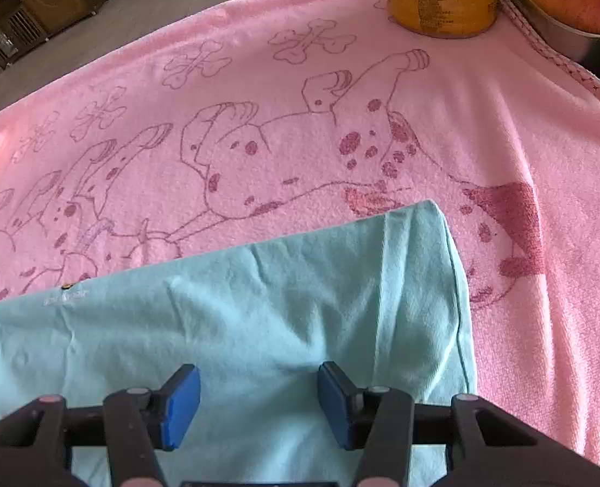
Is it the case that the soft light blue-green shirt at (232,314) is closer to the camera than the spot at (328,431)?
No.
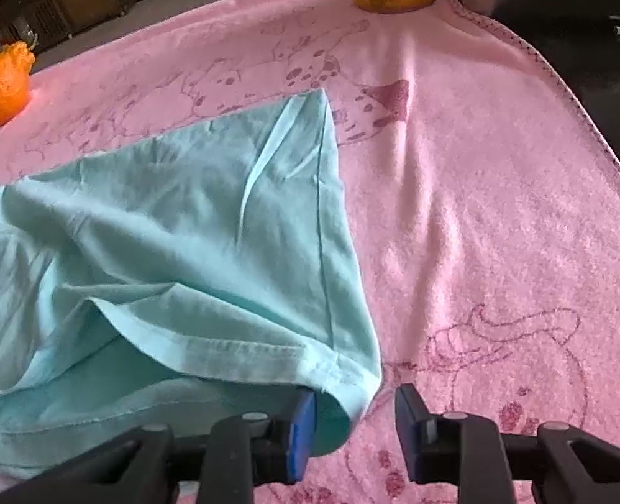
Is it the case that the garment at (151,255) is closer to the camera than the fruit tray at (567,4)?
Yes.
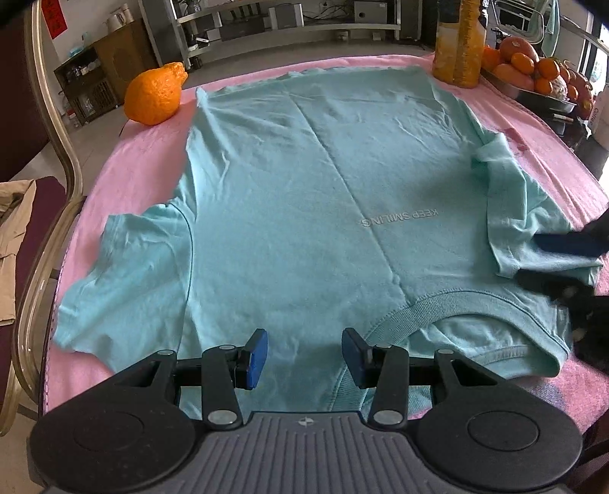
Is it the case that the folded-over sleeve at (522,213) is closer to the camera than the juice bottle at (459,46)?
Yes.
